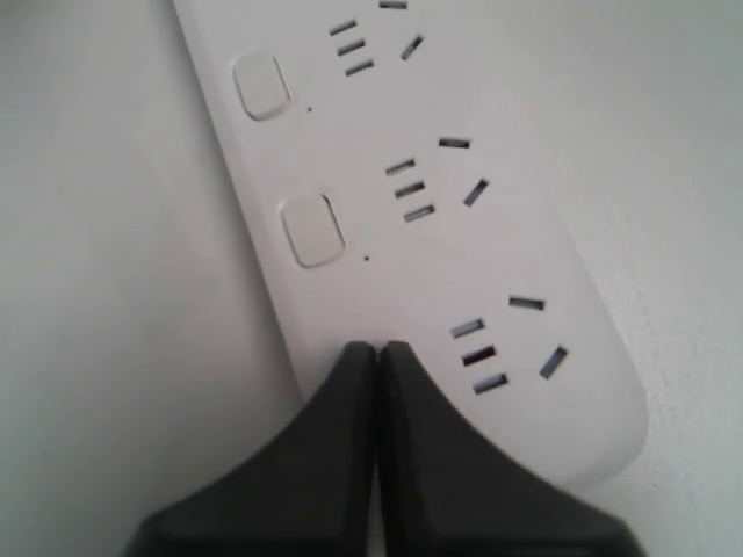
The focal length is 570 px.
Q: Calculate the tool-frame translation, excluding approach, that aligns the gripper with the strip at 511,244. [inches] Reply in plain English.
A: That's 1.2 inches right and 1.2 inches up.
Q: Give the along-axis distance from the fingertip plane to the strip at 511,244. [inches] Reply in plain English.
A: 1.0 inches or so.
